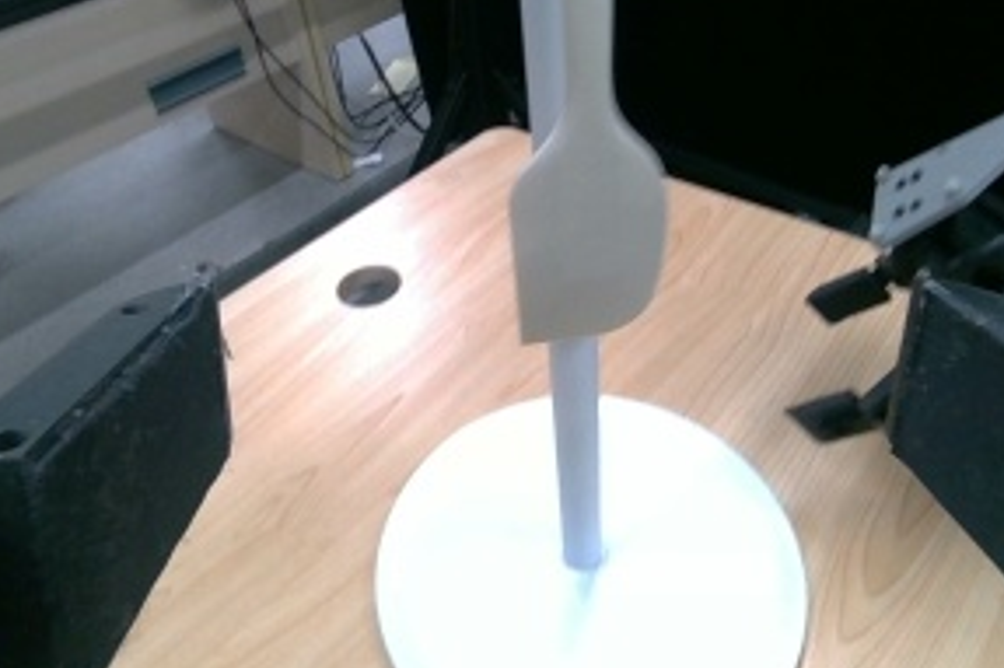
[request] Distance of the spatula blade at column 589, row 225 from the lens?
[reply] about 22.2cm
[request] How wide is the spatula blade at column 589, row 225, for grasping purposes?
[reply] about 4.5cm
